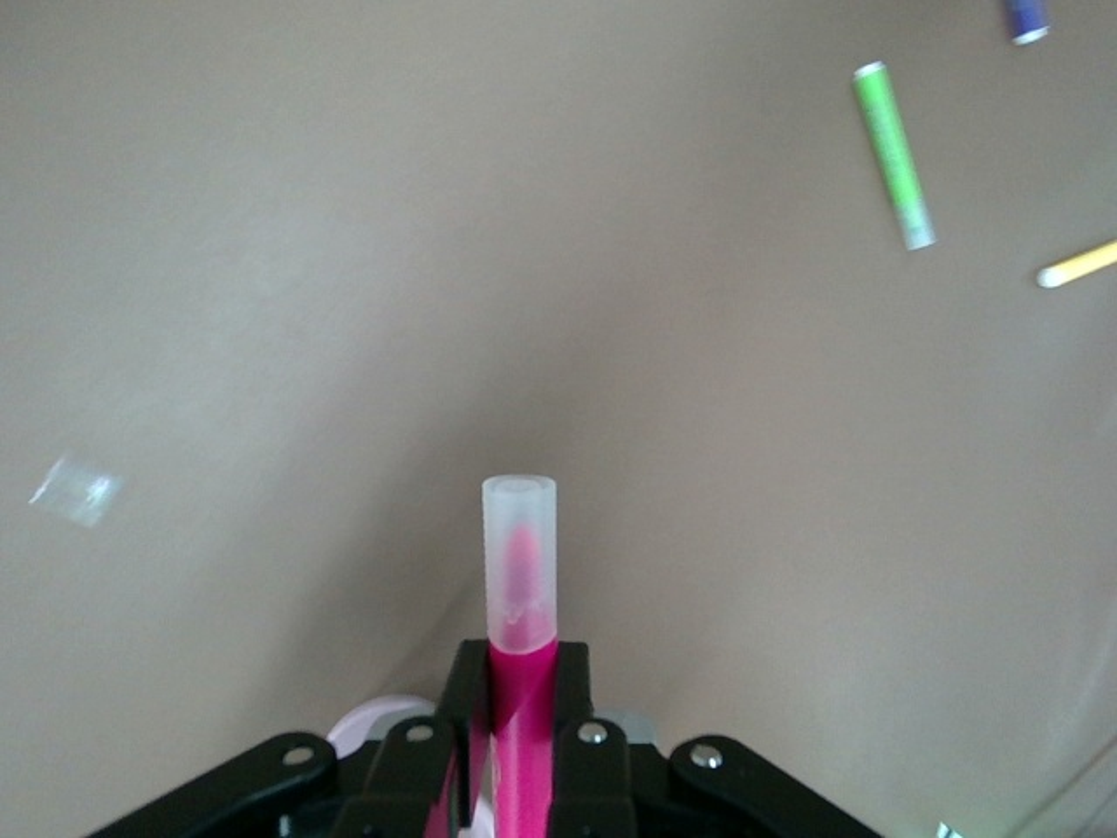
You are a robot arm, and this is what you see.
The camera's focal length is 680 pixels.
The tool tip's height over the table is 235 millimetres.
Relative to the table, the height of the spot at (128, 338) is 0 millimetres.
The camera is 390 millimetres above the table.
